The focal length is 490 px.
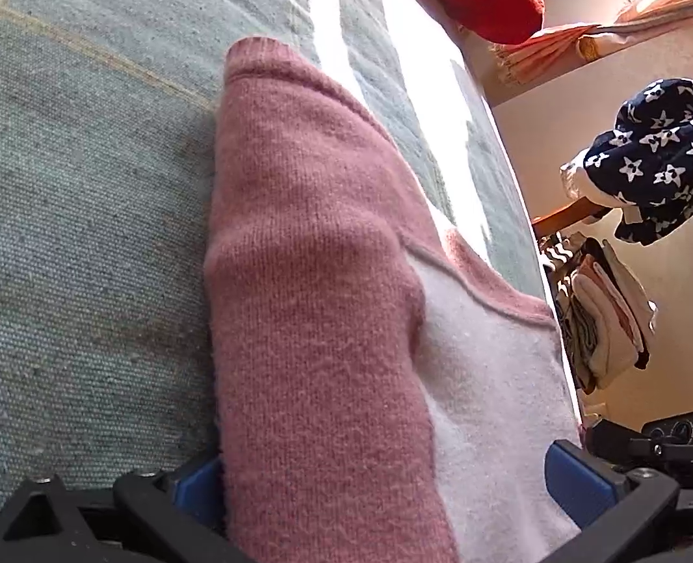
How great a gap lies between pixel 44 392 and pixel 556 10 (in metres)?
2.29

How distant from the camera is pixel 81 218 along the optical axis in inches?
4.91

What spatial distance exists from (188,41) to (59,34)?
2.51 inches

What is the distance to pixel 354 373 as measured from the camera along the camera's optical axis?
123mm

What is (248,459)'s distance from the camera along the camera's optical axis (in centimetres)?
11.2

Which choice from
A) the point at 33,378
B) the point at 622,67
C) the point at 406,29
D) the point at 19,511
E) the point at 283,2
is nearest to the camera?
the point at 19,511

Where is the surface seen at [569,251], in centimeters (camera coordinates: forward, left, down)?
(104.4, -51.5, -7.7)

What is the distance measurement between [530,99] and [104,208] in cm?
187.1

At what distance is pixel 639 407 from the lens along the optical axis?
124.0cm

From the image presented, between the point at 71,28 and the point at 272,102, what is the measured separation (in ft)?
0.28

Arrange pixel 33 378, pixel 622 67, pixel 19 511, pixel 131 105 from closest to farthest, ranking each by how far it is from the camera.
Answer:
pixel 19 511 < pixel 33 378 < pixel 131 105 < pixel 622 67

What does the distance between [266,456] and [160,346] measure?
0.154ft

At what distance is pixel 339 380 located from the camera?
0.12 metres

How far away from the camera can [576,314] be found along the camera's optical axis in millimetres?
976

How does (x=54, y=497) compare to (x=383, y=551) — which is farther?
(x=383, y=551)

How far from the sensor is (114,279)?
127mm

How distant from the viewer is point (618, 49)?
1465 mm

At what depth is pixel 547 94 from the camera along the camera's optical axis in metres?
1.65

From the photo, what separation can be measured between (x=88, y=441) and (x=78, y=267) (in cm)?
4.7

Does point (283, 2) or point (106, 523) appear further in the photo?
point (283, 2)

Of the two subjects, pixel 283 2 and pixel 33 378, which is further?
pixel 283 2

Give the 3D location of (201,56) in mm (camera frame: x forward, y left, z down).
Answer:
(188, 65, -98)

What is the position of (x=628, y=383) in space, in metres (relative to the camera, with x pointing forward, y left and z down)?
(1.278, -0.860, 0.300)
